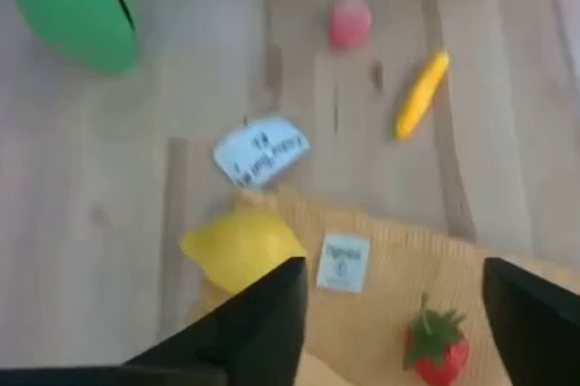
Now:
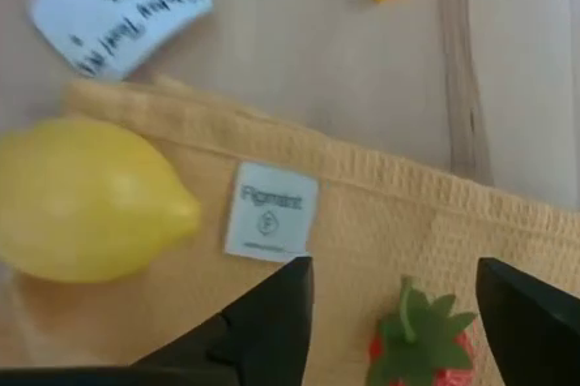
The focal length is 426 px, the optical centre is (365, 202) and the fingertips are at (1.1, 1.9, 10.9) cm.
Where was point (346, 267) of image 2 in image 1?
[387, 293]
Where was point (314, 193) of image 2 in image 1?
[367, 249]
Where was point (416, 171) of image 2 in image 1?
[427, 234]
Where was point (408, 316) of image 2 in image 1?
[427, 320]
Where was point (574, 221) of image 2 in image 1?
[531, 263]
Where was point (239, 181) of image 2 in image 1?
[325, 244]
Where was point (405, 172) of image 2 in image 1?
[421, 235]
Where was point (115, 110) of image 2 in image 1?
[260, 205]
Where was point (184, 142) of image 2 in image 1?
[295, 222]
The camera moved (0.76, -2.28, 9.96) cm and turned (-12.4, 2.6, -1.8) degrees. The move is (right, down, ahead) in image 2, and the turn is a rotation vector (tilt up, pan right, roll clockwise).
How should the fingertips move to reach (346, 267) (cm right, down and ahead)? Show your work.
In image 1: (387, 293)
Lens distortion: small
Without the rotation = (387, 293) rotated by (12.4, -2.6, 1.8) degrees = (366, 200)
Disparity in y = 200 − 267 = -67 px
Pixels from centre = 200 − 202 = -2 px
Depth = (focal length × move down − pixels from centre × move ahead) ÷ disparity = (426 × (-2.28) − (-2) × 9.96) ÷ (-67) = (-971.28 − (-19.92)) ÷ (-67) = -951.36 ÷ (-67) = 14.2 cm
Right of the camera = (x − centre x) × depth ÷ focal length = (346 − 365) × 14.2 ÷ 426 = -0.6 cm
Down from the camera = (y − centre y) × depth ÷ focal length = (267 − 202) × 14.2 ÷ 426 = 2.2 cm
From the fingertips = (right, down, depth) − fingertips = (-0.6, 2.2, 14.2) − (1.1, 1.9, 10.9) = (-1.7, 0.3, 3.3) cm
Between the fingers? no
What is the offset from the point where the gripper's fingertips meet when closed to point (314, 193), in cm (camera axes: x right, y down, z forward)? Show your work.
In image 1: (367, 249)
Lens distortion: small
Without the rotation = (367, 249) rotated by (12.4, -2.6, 1.8) degrees = (348, 156)
Disparity in y = 156 − 193 = -37 px
Pixels from centre = 156 − 202 = -46 px
Depth = (focal length × move down − pixels from centre × move ahead) ÷ disparity = (426 × (-2.28) − (-46) × 9.96) ÷ (-37) = (-971.28 − (-458.16)) ÷ (-37) = -513.12 ÷ (-37) = 13.9 cm
Right of the camera = (x − centre x) × depth ÷ focal length = (314 − 365) × 13.9 ÷ 426 = -1.7 cm
Down from the camera = (y − centre y) × depth ÷ focal length = (193 − 202) × 13.9 ÷ 426 = -0.3 cm
From the fingertips = (right, down, depth) − fingertips = (-1.7, -0.3, 13.9) − (1.1, 1.9, 10.9) = (-2.8, -2.2, 3.0) cm
Between the fingers? no
